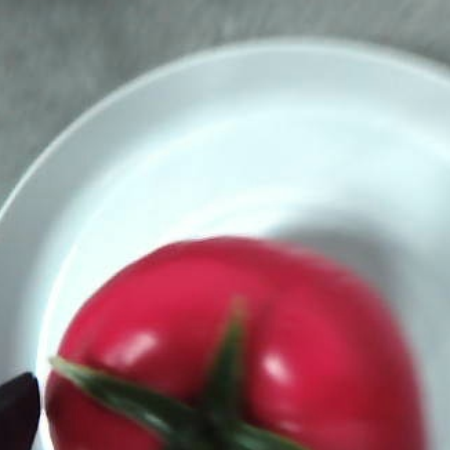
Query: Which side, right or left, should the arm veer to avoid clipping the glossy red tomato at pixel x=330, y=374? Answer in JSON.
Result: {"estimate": "left"}
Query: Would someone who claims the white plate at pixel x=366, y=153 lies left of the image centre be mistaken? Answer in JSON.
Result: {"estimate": "yes"}
